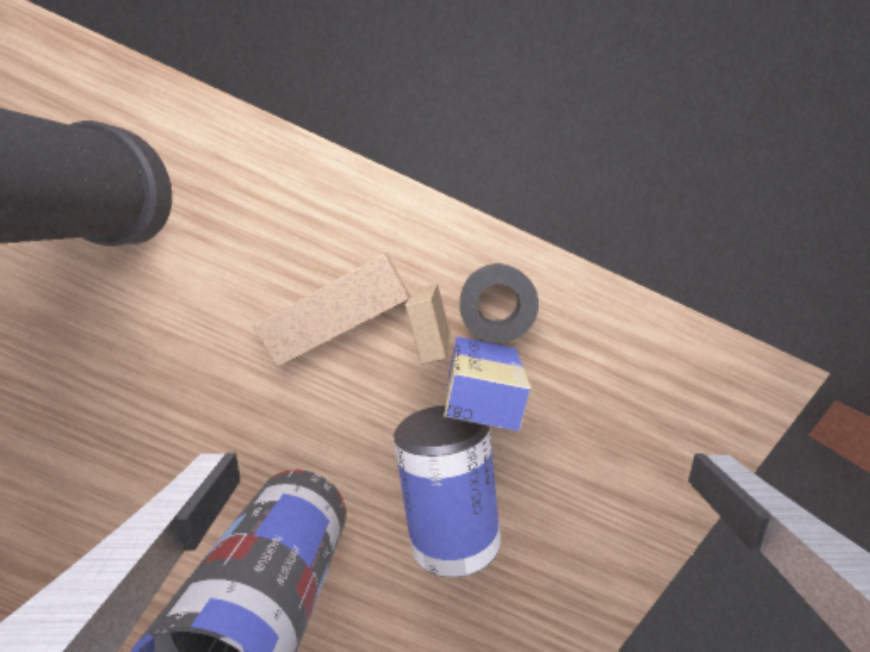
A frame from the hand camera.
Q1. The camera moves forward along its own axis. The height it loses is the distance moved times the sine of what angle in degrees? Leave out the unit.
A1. 75

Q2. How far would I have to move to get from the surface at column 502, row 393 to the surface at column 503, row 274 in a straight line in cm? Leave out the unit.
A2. 9.3

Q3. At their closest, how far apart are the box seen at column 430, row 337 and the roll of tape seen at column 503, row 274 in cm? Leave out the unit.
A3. 1.3

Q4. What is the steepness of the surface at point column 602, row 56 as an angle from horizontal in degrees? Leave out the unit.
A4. 0

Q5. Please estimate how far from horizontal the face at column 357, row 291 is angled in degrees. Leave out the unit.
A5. 0

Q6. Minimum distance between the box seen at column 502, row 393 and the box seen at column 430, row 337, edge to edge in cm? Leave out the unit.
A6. 0.6

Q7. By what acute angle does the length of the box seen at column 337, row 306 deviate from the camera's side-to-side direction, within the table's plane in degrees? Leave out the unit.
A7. 28

